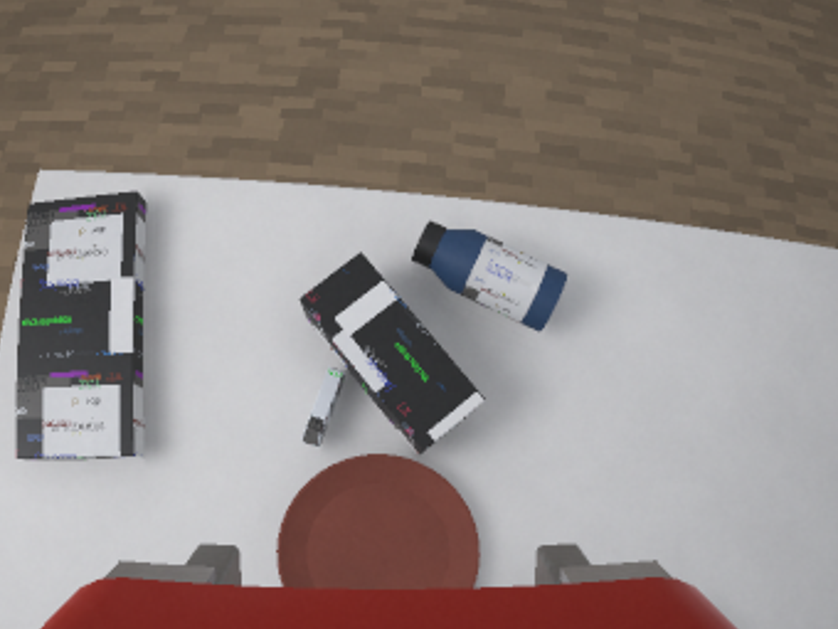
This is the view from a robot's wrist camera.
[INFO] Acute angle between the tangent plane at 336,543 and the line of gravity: 90 degrees
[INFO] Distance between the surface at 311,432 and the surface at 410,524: 3.5 inches
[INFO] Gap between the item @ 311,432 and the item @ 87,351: 4.3 inches
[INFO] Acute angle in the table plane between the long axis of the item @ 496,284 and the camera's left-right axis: 25 degrees
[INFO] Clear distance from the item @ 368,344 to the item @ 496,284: 1.1 inches
